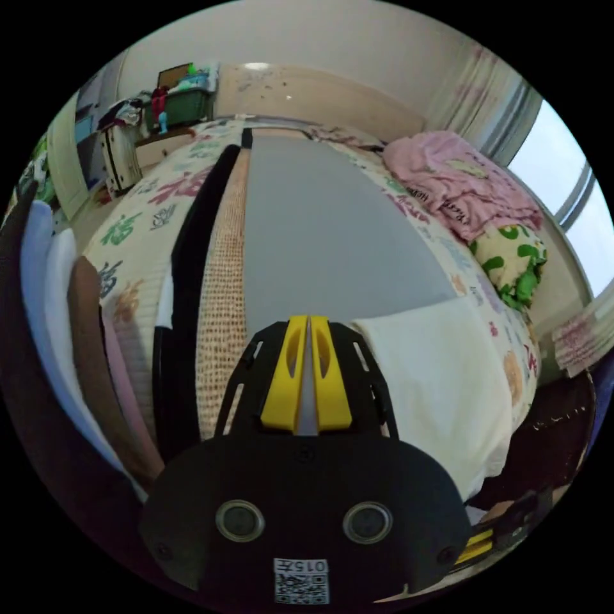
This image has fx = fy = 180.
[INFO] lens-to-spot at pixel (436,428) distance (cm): 23.4
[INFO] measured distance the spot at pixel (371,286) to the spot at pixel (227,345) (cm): 28.2
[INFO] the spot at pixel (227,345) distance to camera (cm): 24.0
